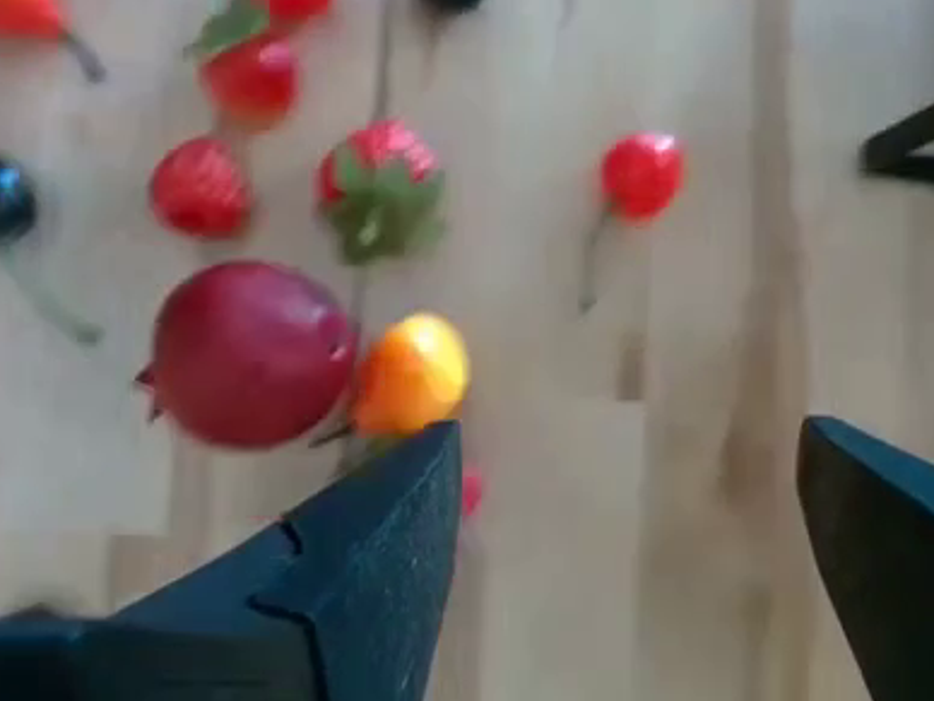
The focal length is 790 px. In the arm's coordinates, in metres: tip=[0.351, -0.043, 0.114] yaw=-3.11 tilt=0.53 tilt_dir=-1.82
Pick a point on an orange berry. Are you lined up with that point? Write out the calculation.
Orange berry: pixel (410, 369)
Spot straight below the gripper: (540, 453)
Offset right in the picture ≈ -0.036 m
Offset up in the picture ≈ 0.021 m
Picture right, in the arm's axes = (cos(yaw), sin(yaw)) = (cos(-3.11), sin(-3.11)) = (-1.000, -0.032)
Picture up, in the arm's axes = (-sin(yaw), cos(yaw)) = (0.032, -1.000)
Move = offset right × picture right + offset up × picture up = -0.036 × (-1.000, -0.032) + 0.021 × (0.032, -1.000) = (0.037, -0.020) m
Target = tip + move = (0.351, -0.043) + (0.037, -0.020) = (0.388, -0.063) m
Distance to move = √(0.037² + (-0.020)²) = 0.042 m
Lined up (within 0.02 m)? 0.042 ≥ 0.02, so no
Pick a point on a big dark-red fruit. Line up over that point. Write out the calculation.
Big dark-red fruit: pixel (249, 350)
Spot straight below the gripper: (540, 453)
Offset right in the picture ≈ -0.072 m
Offset up in the picture ≈ 0.024 m
Picture right, in the arm's axes = (cos(yaw), sin(yaw)) = (cos(-3.11), sin(-3.11)) = (-1.000, -0.032)
Picture up, in the arm's axes = (-sin(yaw), cos(yaw)) = (0.032, -1.000)
Move = offset right × picture right + offset up × picture up = -0.072 × (-1.000, -0.032) + 0.024 × (0.032, -1.000) = (0.073, -0.022) m
Target = tip + move = (0.351, -0.043) + (0.073, -0.022) = (0.424, -0.065) m
Distance to move = √(0.073² + (-0.022)²) = 0.076 m
Already lined up (within 0.02 m)? 0.076 ≥ 0.02, so no
